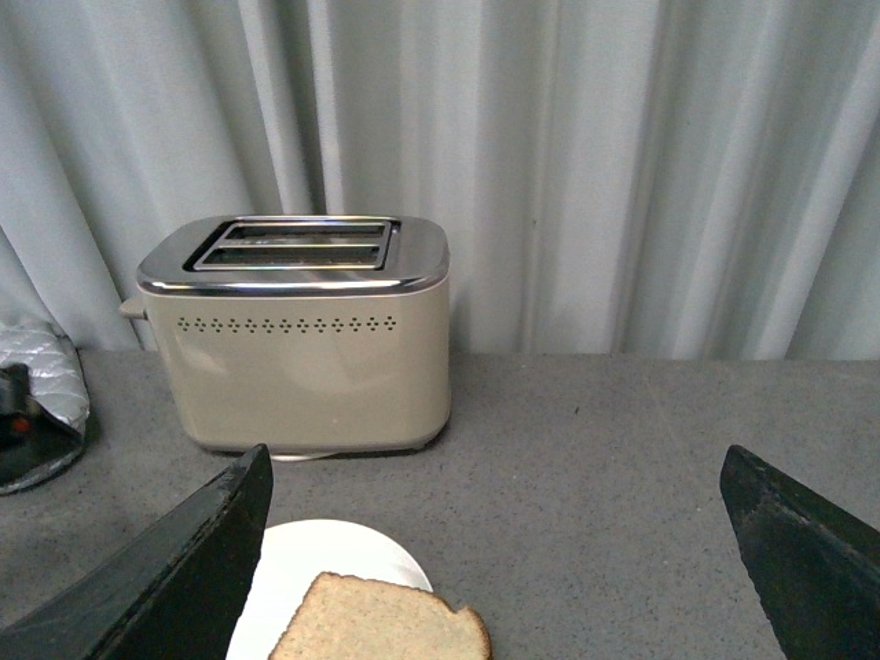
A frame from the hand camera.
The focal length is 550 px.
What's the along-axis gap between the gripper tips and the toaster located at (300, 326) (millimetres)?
Approx. 293 millimetres.
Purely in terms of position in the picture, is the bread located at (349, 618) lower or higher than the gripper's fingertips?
Lower.
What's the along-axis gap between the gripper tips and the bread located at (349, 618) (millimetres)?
Approx. 136 millimetres.
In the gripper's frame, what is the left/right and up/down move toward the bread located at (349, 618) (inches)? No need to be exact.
Left 3 inches, down 10 inches.
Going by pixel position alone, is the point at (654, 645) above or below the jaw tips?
Below.
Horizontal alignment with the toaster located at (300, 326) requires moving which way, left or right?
Left.
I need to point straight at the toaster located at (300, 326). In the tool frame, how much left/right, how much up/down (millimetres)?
Left 117 millimetres, down 134 millimetres.
